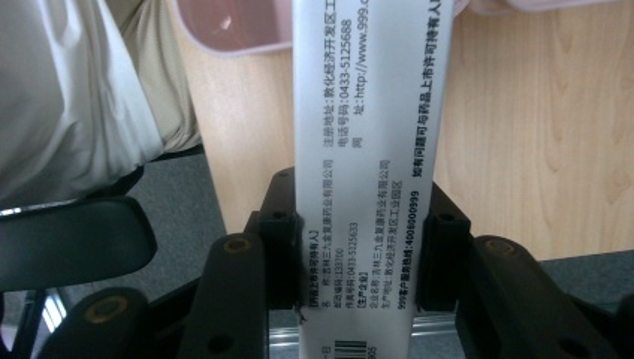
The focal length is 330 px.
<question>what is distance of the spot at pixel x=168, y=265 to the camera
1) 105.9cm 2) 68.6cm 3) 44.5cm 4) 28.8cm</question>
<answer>1</answer>
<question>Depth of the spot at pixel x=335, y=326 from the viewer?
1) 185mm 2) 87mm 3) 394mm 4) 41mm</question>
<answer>2</answer>
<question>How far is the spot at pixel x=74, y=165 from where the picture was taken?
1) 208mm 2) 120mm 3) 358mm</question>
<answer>3</answer>
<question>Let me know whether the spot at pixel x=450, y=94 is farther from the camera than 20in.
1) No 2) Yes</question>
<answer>1</answer>
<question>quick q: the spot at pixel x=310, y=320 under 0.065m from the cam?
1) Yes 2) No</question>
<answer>2</answer>
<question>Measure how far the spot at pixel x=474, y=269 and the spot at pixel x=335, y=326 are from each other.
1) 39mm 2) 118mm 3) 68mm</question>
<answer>1</answer>
